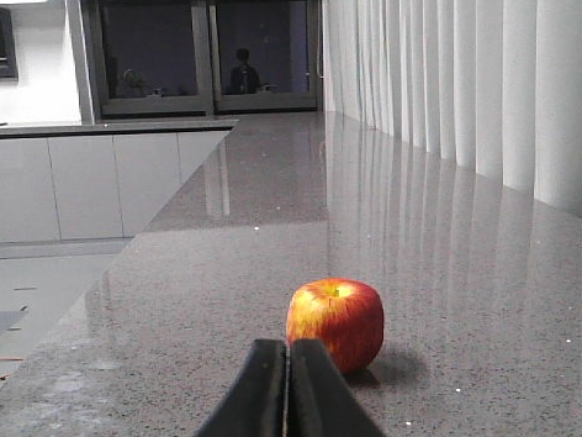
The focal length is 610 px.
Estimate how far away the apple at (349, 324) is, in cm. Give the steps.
Actual size: about 7.2 cm
Endpoints: (292, 295), (382, 342)
Apparent size = sqrt((382 - 292)^2 + (342 - 295)^2) = 102 px
Depth = focal length * actual size / apparent size = 610 * 7.2 / 102 = 43.1 cm
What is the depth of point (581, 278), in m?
0.636
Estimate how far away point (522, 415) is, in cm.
38.6
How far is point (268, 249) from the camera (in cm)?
80.1
